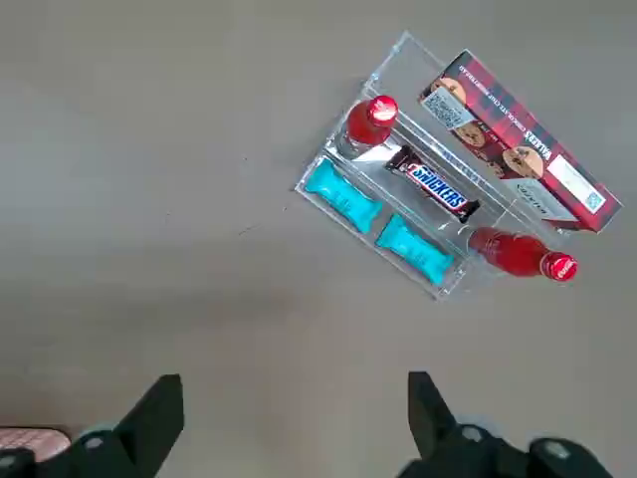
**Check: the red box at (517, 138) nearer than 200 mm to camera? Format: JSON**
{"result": false}

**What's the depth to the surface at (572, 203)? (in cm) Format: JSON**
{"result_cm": 40.5}

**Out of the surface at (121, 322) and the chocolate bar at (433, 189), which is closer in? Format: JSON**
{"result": "chocolate bar at (433, 189)"}

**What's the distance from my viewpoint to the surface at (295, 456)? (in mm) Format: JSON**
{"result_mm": 687}

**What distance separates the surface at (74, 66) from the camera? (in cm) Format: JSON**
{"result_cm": 59.0}

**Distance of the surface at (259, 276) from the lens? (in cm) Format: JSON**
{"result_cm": 64.3}

